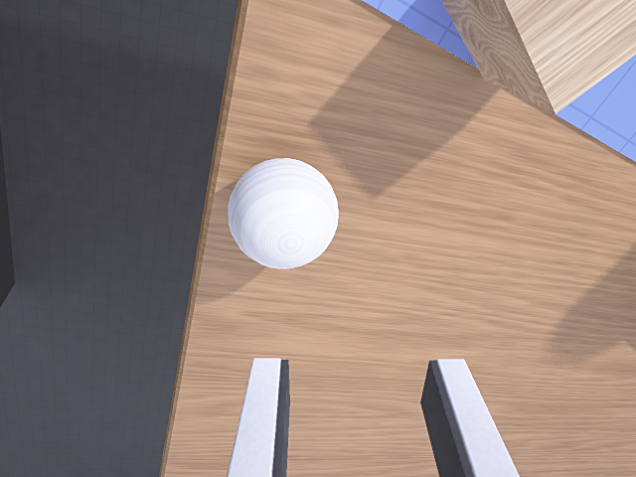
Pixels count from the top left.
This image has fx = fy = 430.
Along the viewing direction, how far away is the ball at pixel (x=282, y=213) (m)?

0.147

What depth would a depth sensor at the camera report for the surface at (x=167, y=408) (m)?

1.268

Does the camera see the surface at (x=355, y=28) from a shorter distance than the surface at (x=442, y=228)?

Yes

